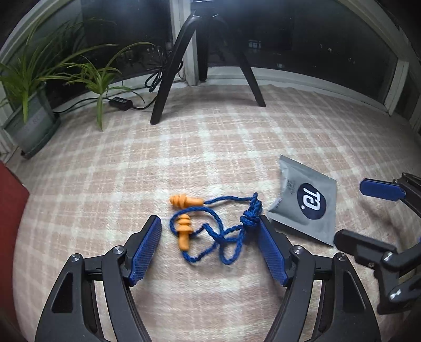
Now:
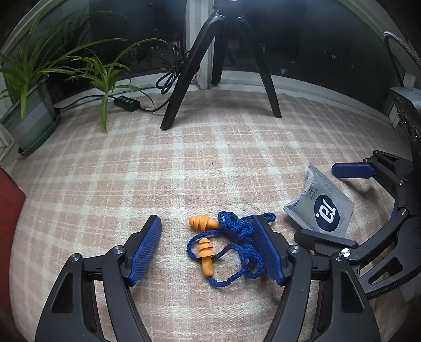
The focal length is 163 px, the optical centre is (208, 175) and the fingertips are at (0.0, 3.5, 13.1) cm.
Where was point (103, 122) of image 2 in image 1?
[99, 122]
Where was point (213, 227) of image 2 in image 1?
[192, 204]
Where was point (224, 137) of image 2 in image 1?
[207, 127]
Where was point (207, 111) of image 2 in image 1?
[193, 105]
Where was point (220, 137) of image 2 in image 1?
[203, 128]
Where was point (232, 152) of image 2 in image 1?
[214, 140]
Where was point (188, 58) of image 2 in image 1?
[170, 58]
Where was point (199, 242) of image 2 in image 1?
[179, 218]
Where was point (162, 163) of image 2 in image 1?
[150, 153]
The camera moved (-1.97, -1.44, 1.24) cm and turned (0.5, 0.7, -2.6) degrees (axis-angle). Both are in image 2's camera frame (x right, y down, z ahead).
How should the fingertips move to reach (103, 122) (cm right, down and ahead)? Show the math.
In image 1: (99, 122)
Lens distortion: too large to triangulate
Depth by eye ≈ 18.8 cm
Right of the camera ≈ -14.9 cm
Down from the camera ≈ -7.5 cm
Offset = (right, down, depth) - fingertips = (-14.9, -7.5, 18.8) - (0.0, 3.5, 13.1) = (-14.9, -11.0, 5.7) cm
Between the fingers? no
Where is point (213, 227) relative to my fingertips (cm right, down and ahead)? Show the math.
In image 1: (192, 204)
Lens distortion: small
Without the rotation = (192, 204) rotated by (-0.5, -0.7, 2.6) degrees = (189, 205)
Disparity in x = 189 - 213 = -24 px
Pixels from centre = 189 - 208 = -19 px
Depth = (focal length · move right - pixels from centre · move ahead) / disparity = (163 · (-1.97) - (-19) · 1.24) / (-24) = (-321.11 - (-23.56)) / (-24) = -297.55 / (-24) = 12.4 cm
Right of the camera ≈ 0.5 cm
Down from the camera ≈ 4.1 cm
Offset = (right, down, depth) - fingertips = (0.5, 4.1, 12.4) - (0.0, 3.5, 13.1) = (0.5, 0.6, -0.7) cm
Between the fingers? yes
